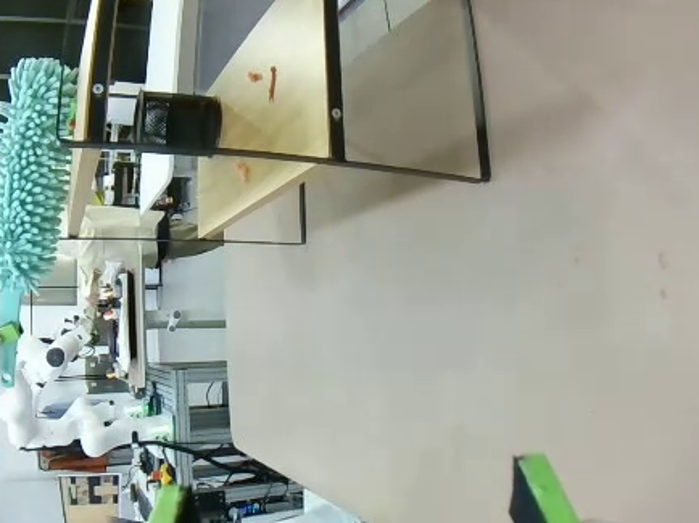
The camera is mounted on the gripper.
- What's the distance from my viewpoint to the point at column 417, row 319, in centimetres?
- 60.5 cm
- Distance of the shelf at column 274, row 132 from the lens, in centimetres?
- 53.3 cm
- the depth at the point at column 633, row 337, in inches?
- 14.7 in
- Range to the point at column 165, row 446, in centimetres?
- 208.9 cm
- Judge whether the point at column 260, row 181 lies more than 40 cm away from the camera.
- yep
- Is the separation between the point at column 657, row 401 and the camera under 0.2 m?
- nope
